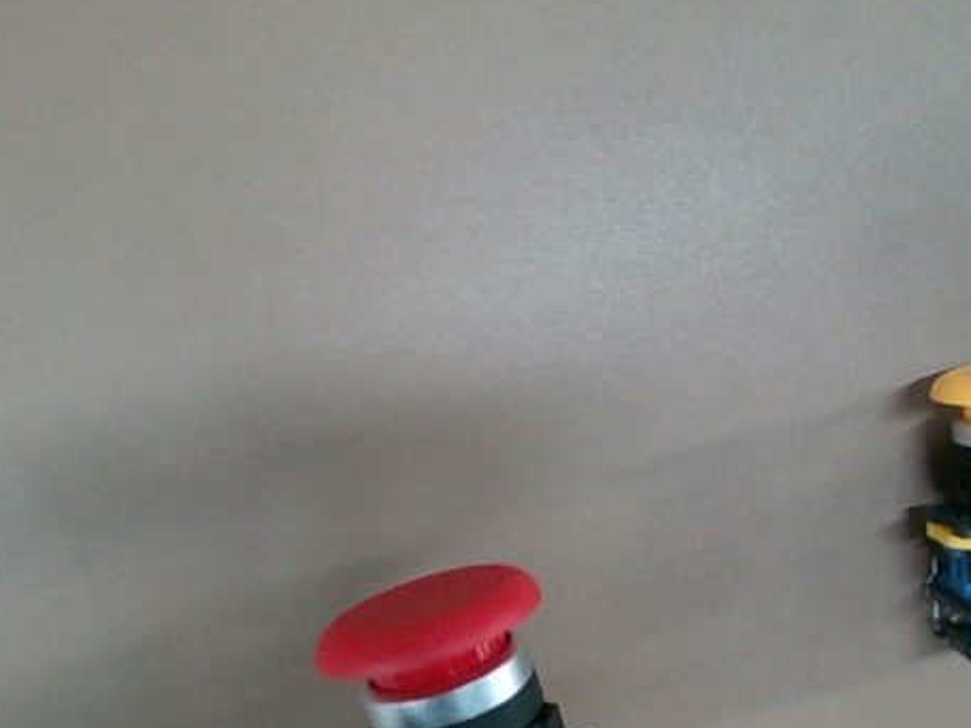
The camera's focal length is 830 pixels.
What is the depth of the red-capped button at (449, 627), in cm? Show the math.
Real size ≈ 3.9 cm
Endpoints: (328, 676), (540, 592)
Size in pixels = sqrt((540 - 328)^2 + (676 - 592)^2) = 228 px
Distance from the camera = focal length * real size / size in pixels = 830 * 3.9 / 228 = 14.2 cm
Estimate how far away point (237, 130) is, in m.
0.197
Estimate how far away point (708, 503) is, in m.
0.222
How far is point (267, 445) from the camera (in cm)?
21.0
